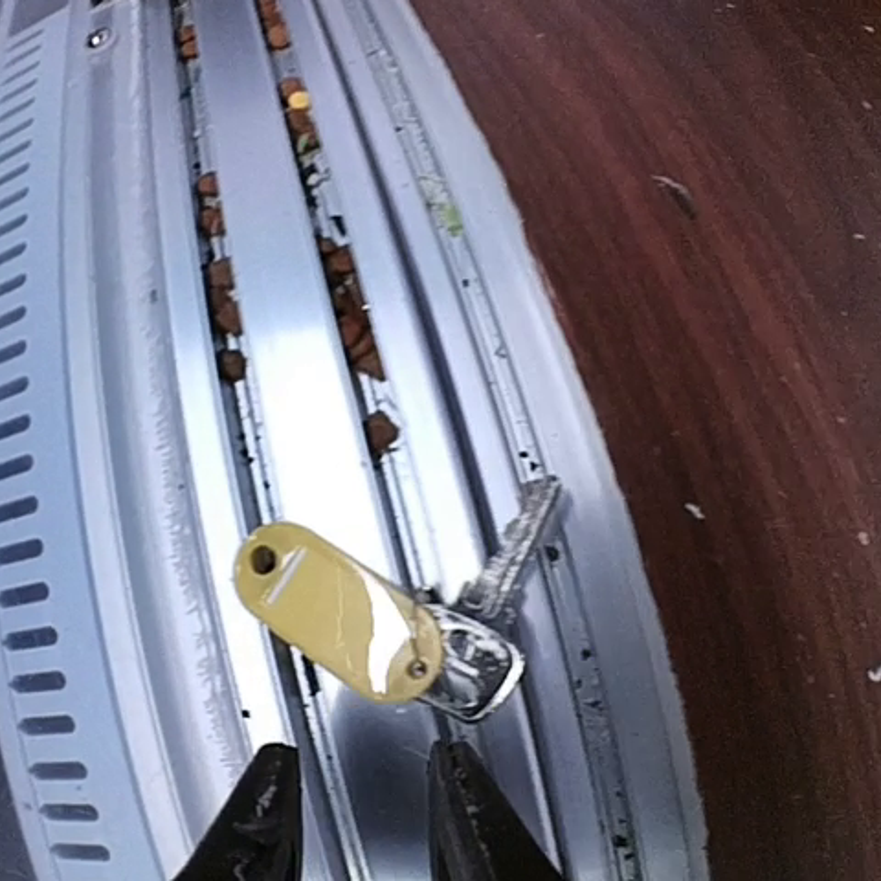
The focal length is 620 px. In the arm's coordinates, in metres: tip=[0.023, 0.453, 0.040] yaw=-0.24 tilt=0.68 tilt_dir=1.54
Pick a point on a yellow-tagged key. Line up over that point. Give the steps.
Yellow-tagged key: at (331, 606)
Spot straight below the gripper: (385, 734)
Error right in the image ~ -0.010 m
Error up in the image ~ 0.026 m
Image right, in the arm's axes = (cos(yaw), sin(yaw)) = (cos(-0.24), sin(-0.24)) = (0.971, -0.238)
Image up, in the arm's axes = (-sin(yaw), cos(yaw)) = (0.238, 0.971)
Move = error right * image right + error up * image up = -0.010 * (0.971, -0.238) + 0.026 * (0.238, 0.971) = (-0.004, 0.028) m
New position = tip + move = (0.023, 0.453) + (-0.004, 0.028) = (0.019, 0.481) m
Distance to move = sqrt((-0.004)**2 + 0.028**2) = 0.028 m
Lined up before the move (within 0.02 m)? 0.028 >= 0.02, so no
